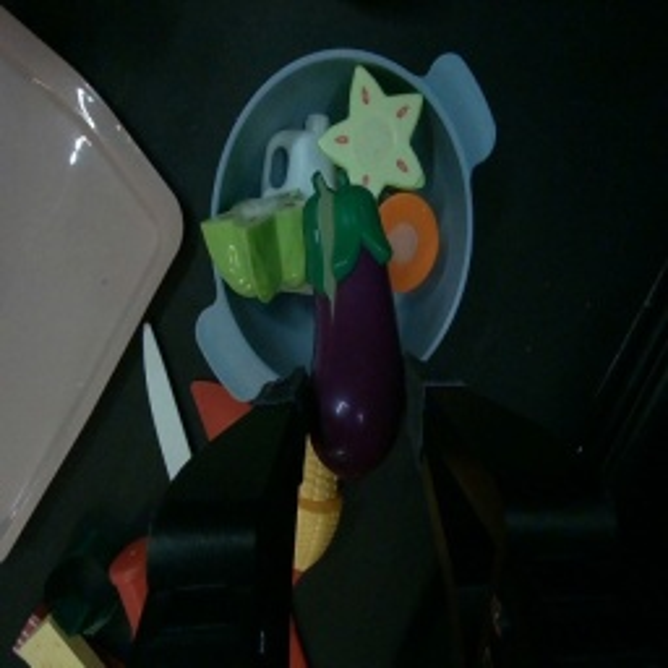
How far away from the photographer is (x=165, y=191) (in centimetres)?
23.3

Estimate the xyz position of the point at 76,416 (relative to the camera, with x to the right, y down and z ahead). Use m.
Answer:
(-0.159, 0.038, 0.251)

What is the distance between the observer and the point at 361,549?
295 mm

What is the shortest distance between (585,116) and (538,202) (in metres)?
0.046

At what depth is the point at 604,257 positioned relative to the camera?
0.861 ft

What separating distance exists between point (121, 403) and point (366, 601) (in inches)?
7.93

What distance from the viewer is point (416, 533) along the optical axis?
294 millimetres

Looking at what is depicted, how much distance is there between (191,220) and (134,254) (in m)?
0.036

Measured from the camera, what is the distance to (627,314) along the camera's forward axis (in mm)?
269

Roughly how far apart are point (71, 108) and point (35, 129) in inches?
0.94

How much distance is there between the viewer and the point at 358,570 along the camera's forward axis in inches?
11.71

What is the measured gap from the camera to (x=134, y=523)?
0.273 metres

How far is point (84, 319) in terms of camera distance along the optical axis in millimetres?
244

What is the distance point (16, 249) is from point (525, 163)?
12.06 inches

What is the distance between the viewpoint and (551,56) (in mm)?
242

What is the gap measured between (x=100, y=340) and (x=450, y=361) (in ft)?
0.722

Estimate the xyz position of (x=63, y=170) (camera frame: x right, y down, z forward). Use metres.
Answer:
(-0.154, -0.070, 0.231)

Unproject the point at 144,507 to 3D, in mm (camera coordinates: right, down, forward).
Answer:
(-126, 86, 271)
